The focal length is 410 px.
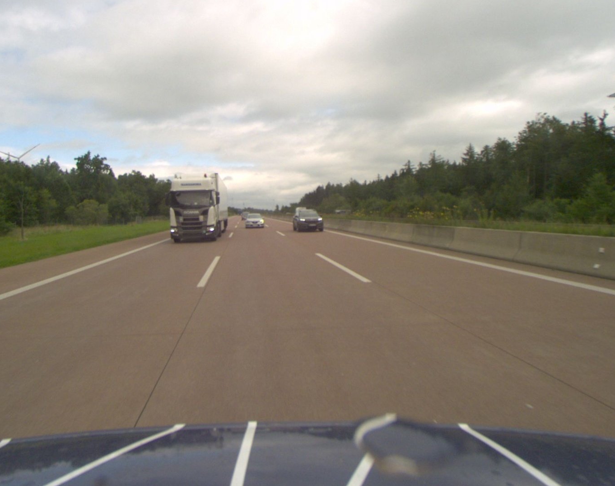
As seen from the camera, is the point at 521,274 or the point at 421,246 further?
the point at 421,246

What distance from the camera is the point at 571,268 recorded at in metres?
9.98

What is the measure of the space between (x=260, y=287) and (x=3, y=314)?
494cm

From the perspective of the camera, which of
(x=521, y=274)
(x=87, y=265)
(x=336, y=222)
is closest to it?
(x=521, y=274)

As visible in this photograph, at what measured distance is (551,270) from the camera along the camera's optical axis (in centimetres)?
1053

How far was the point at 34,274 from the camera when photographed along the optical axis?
11216 millimetres

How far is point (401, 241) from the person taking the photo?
64.7 ft

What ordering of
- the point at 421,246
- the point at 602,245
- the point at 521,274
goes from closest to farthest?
1. the point at 602,245
2. the point at 521,274
3. the point at 421,246

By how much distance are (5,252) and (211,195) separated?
13.7 metres

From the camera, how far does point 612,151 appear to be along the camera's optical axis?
84.7m

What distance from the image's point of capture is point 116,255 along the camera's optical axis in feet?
52.8

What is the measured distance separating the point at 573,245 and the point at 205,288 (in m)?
8.30

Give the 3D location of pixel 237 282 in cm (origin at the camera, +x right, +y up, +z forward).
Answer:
(-177, -92, 971)

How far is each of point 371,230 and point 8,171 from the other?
77.6 metres

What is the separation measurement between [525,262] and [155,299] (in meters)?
9.23

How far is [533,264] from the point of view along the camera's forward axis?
1112 cm

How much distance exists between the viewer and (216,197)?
23039 mm

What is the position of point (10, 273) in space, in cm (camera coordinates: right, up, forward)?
(-923, -96, 1161)

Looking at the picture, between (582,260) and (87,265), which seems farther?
(87,265)

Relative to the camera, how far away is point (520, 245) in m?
11.8

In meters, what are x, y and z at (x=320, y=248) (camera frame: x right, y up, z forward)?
(0.37, -0.20, 17.74)

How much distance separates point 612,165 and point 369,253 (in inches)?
3570

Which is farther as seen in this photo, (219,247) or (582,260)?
(219,247)
